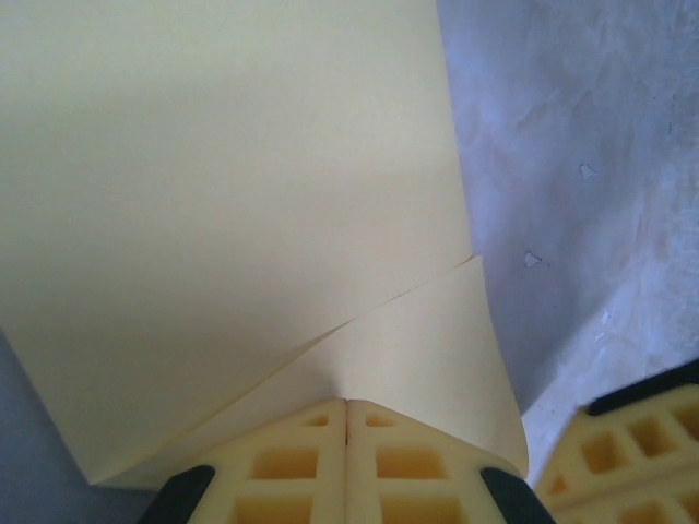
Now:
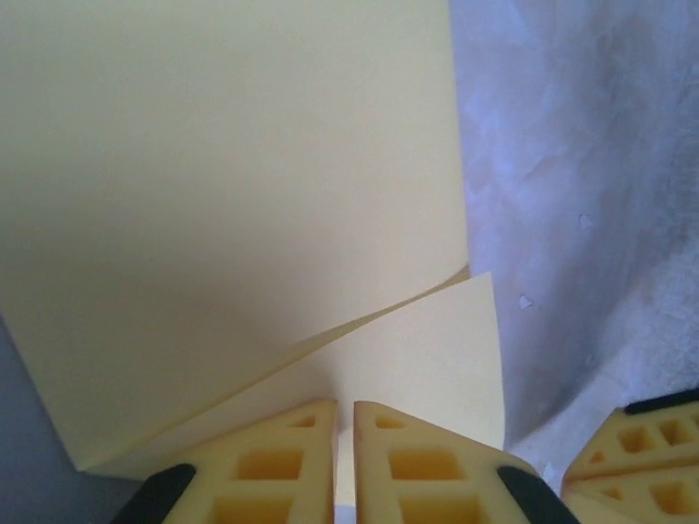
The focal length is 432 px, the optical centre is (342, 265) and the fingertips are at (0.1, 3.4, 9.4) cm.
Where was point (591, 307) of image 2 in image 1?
[601, 262]
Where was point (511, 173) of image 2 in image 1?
[502, 122]
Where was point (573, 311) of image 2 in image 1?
[583, 268]
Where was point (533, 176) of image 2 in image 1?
[526, 125]
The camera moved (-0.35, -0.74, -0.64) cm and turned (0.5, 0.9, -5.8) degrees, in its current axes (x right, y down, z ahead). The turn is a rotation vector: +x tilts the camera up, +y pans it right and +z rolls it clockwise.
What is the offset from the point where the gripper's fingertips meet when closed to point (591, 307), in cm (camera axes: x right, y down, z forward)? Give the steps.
Same point in image 1: (601, 262)
Lens distortion: small
Corrected for the turn = (601, 262) rotated by (-0.5, -0.9, 5.8) degrees = (591, 291)
Shift in y = 291 - 307 = -16 px
Pixels from centre = 291 - 265 = 26 px
Depth = (focal length * move down - pixels from centre * move ahead) / shift = (432 * (-0.74) - 26 * (-0.64)) / (-16) = (-319.68 - (-16.64)) / (-16) = -303.04 / (-16) = 18.9 cm
Right of the camera = (x - centre x) * depth / focal length = (591 - 342) * 18.9 / 432 = 10.9 cm
Down from the camera = (y - centre y) * depth / focal length = (307 - 265) * 18.9 / 432 = 1.8 cm
From the fingertips = (right, down, depth) - fingertips = (10.9, 1.8, 18.9) - (0.1, 3.4, 9.4) = (10.8, -1.6, 9.5) cm
Would closing now pinch that exact spot? no
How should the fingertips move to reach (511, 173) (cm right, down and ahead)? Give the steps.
Same point in image 1: (502, 122)
Lens distortion: small
Corrected for the turn = (502, 122) rotated by (-0.5, -0.9, 5.8) degrees = (507, 143)
Shift in y = 143 - 173 = -30 px
Pixels from centre = 143 - 265 = -122 px
Depth = (focal length * move down - pixels from centre * move ahead) / shift = (432 * (-0.74) - (-122) * (-0.64)) / (-30) = (-319.68 - 78.08) / (-30) = -397.76 / (-30) = 13.3 cm
Right of the camera = (x - centre x) * depth / focal length = (511 - 342) * 13.3 / 432 = 5.2 cm
Down from the camera = (y - centre y) * depth / focal length = (173 - 265) * 13.3 / 432 = -2.8 cm
From the fingertips = (right, down, depth) - fingertips = (5.2, -2.8, 13.3) - (0.1, 3.4, 9.4) = (5.1, -6.2, 3.9) cm
Would closing now pinch that exact spot? no
